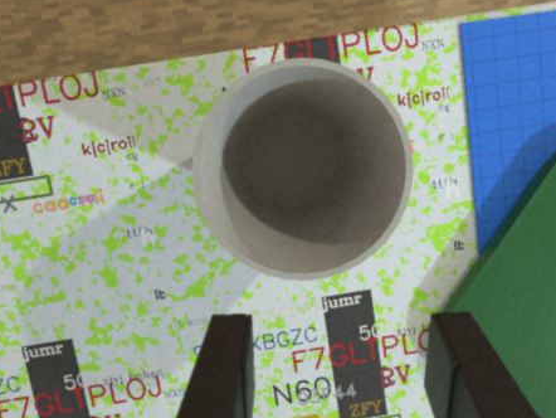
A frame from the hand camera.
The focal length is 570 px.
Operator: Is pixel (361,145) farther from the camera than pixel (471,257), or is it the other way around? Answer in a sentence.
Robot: When pixel (361,145) and pixel (471,257) are compared by camera distance, the farther is pixel (471,257).
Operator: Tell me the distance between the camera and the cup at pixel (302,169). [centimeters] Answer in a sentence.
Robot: The cup at pixel (302,169) appears at a camera distance of 33.3cm.
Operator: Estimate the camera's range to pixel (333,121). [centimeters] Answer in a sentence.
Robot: The picture puts pixel (333,121) at a depth of 30.9cm.
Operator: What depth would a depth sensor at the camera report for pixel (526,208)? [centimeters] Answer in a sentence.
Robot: The distance from the camera to pixel (526,208) comes out to 33.0cm.
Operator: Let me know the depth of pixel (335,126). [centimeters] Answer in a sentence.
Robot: Pixel (335,126) has a depth from the camera of 31.4cm.
